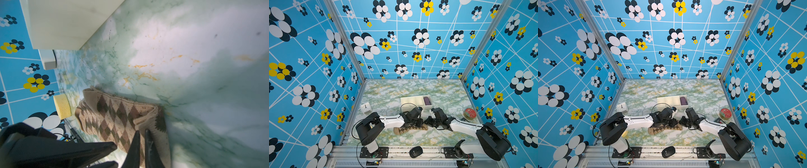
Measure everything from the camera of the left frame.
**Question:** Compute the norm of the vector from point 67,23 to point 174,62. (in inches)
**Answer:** About 5.3in.

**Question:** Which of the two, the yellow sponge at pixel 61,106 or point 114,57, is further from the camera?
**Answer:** The yellow sponge at pixel 61,106.

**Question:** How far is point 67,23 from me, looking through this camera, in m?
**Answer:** About 0.114m.

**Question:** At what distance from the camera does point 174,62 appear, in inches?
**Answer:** About 3.1in.

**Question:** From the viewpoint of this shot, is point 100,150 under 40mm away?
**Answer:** No.

